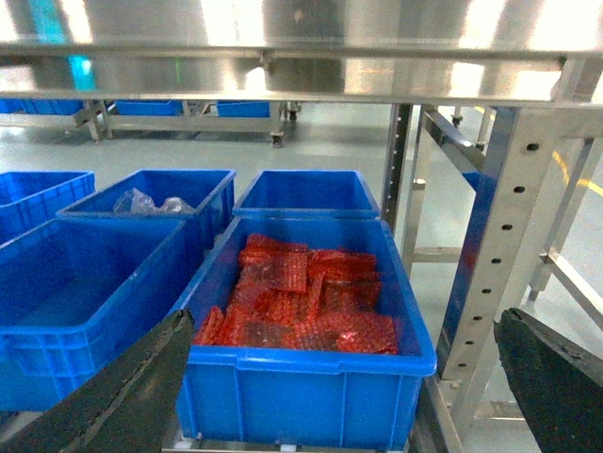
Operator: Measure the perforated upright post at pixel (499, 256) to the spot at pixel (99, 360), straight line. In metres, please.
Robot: Approx. 0.561 metres
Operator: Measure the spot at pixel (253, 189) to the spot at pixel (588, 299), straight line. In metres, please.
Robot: Approx. 0.976 metres
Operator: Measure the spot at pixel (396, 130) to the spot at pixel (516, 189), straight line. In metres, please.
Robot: Approx. 0.642 metres
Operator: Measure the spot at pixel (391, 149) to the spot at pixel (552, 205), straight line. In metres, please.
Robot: Approx. 0.633 metres
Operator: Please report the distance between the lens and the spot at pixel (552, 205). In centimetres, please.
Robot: Approx. 48.4 centimetres
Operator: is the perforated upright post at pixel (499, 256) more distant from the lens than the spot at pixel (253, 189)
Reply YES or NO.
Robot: NO
